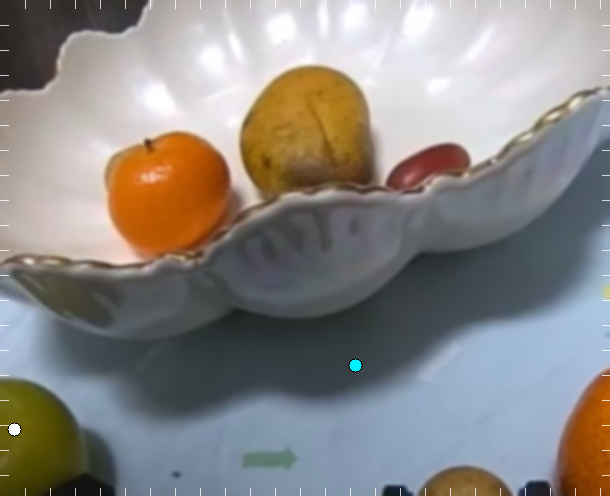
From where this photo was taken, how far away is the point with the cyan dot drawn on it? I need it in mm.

155

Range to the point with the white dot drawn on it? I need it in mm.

126

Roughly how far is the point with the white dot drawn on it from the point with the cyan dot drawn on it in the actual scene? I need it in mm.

95

